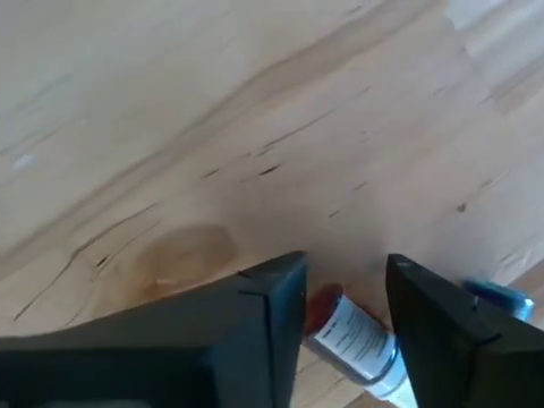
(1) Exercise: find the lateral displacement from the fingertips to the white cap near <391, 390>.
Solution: right by 0.9 cm
